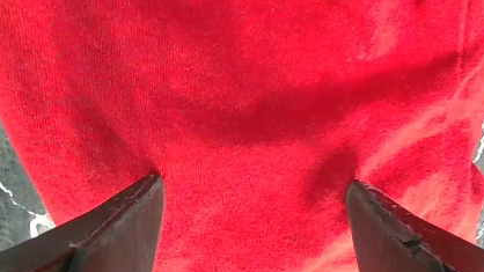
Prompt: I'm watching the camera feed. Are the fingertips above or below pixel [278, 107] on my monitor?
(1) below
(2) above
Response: 1

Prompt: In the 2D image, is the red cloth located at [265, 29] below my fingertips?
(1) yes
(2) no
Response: 2

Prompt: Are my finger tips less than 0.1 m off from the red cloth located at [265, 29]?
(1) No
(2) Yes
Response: 2

